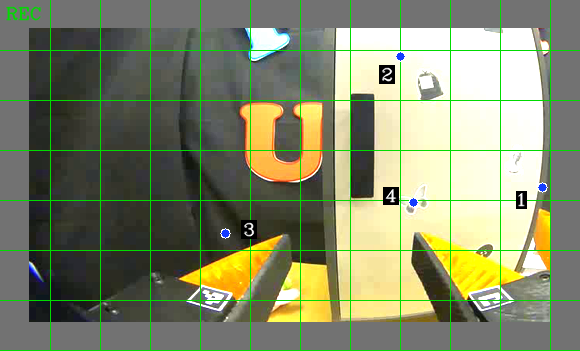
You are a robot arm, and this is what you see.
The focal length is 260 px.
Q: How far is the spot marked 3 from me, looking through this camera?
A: 0.966 metres
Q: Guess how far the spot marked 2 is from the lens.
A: 0.289 metres
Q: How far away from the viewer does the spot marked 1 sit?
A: 0.269 metres
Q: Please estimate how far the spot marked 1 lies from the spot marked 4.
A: 0.254 metres
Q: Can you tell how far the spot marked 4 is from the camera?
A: 0.333 metres
